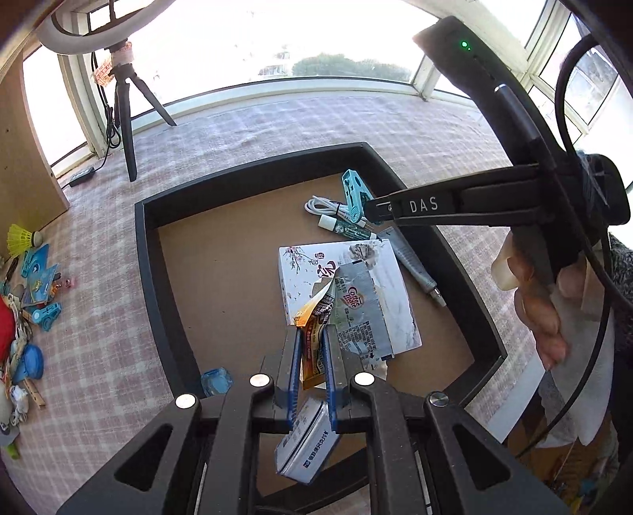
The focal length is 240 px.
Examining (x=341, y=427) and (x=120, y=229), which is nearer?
(x=341, y=427)

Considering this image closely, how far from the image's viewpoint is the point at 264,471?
0.166m

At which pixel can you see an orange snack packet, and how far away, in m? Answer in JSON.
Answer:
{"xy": [313, 348], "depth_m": 0.116}

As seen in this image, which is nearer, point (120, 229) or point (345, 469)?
point (345, 469)

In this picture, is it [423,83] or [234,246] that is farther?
[423,83]

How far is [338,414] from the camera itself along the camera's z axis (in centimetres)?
6.6

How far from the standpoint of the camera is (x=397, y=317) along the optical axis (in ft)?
0.700

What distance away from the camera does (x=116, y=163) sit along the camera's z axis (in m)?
0.291

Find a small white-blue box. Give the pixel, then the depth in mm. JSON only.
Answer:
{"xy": [306, 447], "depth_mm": 131}

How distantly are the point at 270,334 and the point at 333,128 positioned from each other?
372 mm

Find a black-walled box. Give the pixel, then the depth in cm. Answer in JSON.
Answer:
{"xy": [146, 254], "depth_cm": 19.2}

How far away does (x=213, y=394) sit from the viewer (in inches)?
7.27

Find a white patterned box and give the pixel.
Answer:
(379,277)

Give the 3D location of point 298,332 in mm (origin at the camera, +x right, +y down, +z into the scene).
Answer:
(-7, 30, 109)

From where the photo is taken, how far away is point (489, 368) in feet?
0.666

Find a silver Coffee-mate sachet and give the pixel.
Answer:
(362, 313)

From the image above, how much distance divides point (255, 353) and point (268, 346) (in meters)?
0.014

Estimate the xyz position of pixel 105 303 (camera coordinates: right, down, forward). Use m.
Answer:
(-0.242, 0.041, 0.204)

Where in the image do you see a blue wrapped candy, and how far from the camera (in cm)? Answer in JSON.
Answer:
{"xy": [215, 381], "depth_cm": 19.0}

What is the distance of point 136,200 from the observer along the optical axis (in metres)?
0.268

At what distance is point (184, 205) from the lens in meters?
0.250

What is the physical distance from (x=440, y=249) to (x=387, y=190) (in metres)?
0.106

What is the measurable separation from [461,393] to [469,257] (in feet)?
0.682
